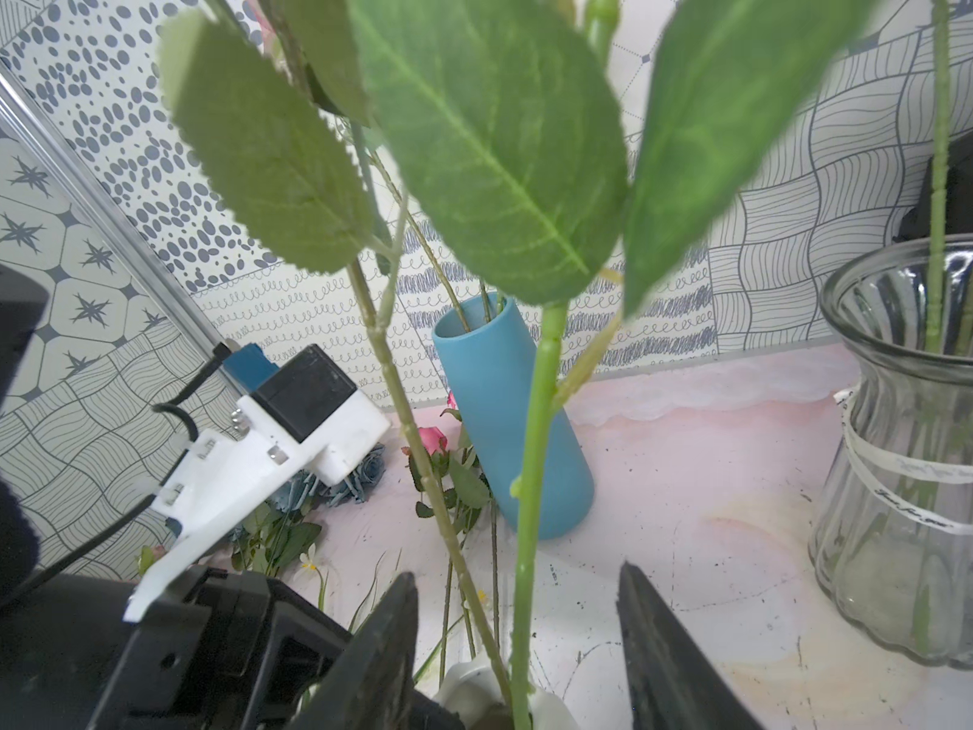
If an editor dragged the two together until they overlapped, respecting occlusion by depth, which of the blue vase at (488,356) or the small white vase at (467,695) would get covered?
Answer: the blue vase
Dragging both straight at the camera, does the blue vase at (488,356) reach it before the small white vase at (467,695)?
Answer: no
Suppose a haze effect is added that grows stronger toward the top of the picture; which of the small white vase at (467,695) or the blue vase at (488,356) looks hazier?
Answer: the blue vase
